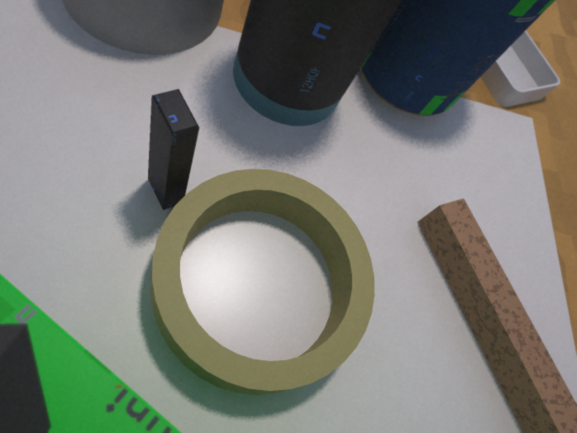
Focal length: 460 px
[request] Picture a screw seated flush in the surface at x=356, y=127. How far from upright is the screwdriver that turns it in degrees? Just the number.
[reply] 0
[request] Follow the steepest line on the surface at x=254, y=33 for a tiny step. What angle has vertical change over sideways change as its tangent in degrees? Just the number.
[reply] 90
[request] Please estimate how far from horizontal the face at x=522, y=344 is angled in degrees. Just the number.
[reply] 0
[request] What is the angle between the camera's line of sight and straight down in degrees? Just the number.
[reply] 30
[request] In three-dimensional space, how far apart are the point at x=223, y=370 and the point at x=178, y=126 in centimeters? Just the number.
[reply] 9.3
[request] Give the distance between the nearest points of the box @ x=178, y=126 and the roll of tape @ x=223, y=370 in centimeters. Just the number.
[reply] 0.4
